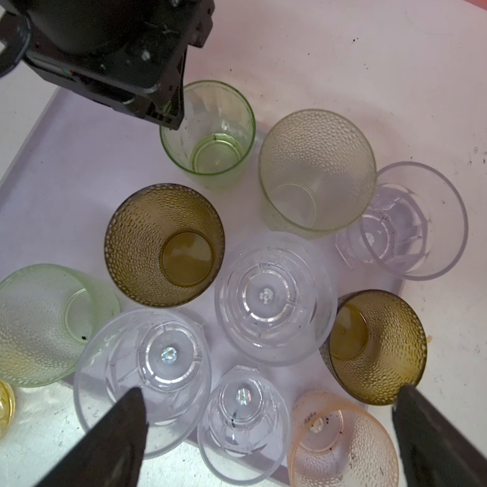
In this picture, how far from the camera is the tray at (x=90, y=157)? I need it in centimetres. Number only.

31.0

Quick one: lateral offset from the jaws to the tray? I need it in centimetres. Number only. Use signs: + is right.

-18.0

